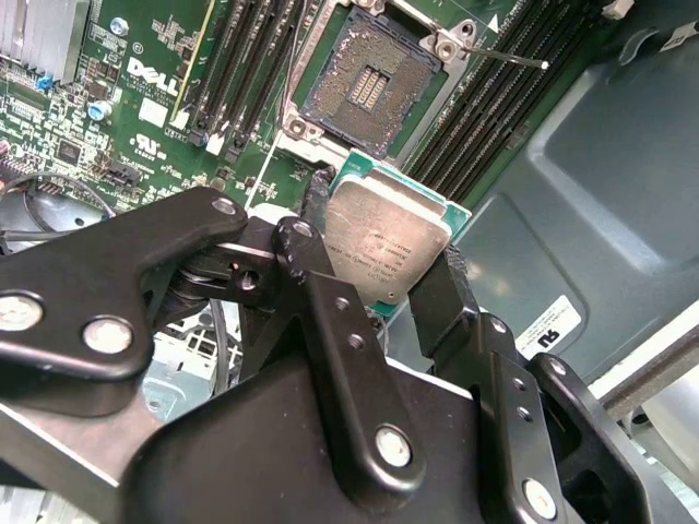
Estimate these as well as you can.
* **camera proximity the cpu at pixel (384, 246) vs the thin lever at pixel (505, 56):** The cpu
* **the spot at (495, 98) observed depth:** 0.224 m
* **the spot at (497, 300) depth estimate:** 0.206 m
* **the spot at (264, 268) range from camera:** 0.108 m
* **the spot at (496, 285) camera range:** 0.213 m
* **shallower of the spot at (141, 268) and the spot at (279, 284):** The spot at (141, 268)
